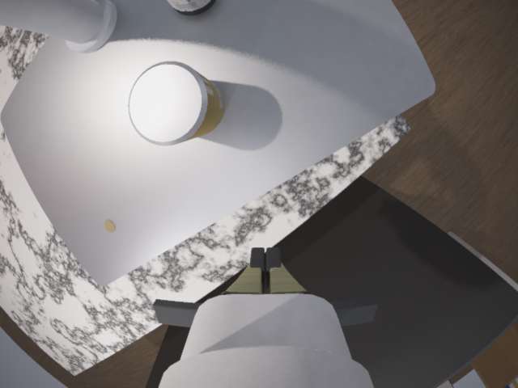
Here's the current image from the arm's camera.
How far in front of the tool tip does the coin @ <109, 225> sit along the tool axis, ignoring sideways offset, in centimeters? 16.1 centimeters
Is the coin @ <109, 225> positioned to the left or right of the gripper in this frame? left
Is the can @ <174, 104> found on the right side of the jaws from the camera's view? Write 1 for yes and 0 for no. 0
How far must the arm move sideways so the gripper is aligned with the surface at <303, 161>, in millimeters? 50 millimeters to the right
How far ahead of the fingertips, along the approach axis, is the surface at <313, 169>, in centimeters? 16.6 centimeters
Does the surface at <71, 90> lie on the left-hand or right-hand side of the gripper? left
